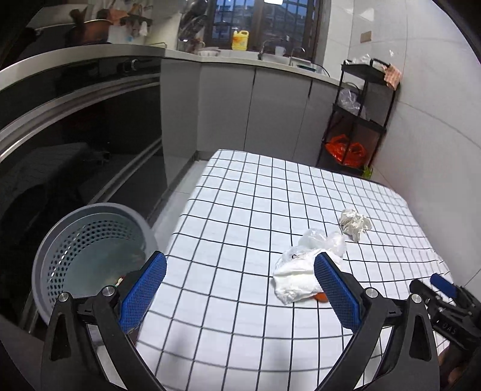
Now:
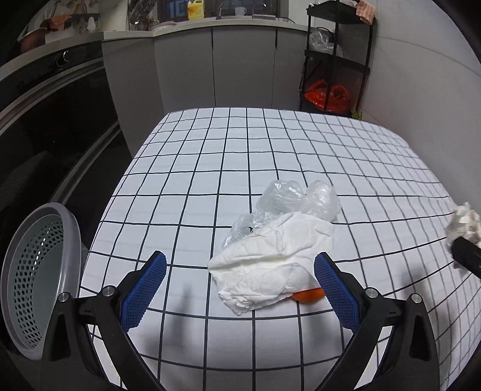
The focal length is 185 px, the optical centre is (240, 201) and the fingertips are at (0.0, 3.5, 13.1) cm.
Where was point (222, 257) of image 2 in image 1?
[282, 268]
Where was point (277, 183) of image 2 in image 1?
[313, 230]
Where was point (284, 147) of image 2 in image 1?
[313, 201]
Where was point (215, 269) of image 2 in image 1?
[277, 275]
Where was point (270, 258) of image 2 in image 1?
[308, 271]
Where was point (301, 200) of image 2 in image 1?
[326, 242]
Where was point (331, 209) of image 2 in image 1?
[341, 249]
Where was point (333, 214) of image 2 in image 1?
[341, 253]
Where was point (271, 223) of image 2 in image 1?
[309, 253]
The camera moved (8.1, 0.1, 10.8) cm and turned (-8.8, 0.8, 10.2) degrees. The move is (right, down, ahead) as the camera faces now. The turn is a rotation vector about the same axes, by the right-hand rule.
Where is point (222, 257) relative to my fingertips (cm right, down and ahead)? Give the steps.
Same point in image 1: (282, 268)
Lens distortion: too large to triangulate
Estimated depth ≈ 14.1 cm
Right of the camera ≈ -1.5 cm
Down from the camera ≈ 4.4 cm
From the fingertips = (right, down, depth) - fingertips = (-1.5, 4.4, 14.1) - (0.0, 3.5, 13.1) = (-1.5, 0.9, 1.0) cm
If I closed now, would that point be between the fingertips? maybe
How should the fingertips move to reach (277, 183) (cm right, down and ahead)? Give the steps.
Same point in image 1: (313, 230)
Lens distortion: too large to triangulate
Estimated depth ≈ 18.2 cm
Right of the camera = (x - centre x) * depth / focal length = (277 - 240) * 18.2 / 185 = 3.6 cm
Down from the camera = (y - centre y) * depth / focal length = (183 - 201) * 18.2 / 185 = -1.8 cm
From the fingertips = (right, down, depth) - fingertips = (3.6, -1.8, 18.2) - (0.0, 3.5, 13.1) = (3.6, -5.3, 5.1) cm
If I closed now, would that point be between the fingertips? no
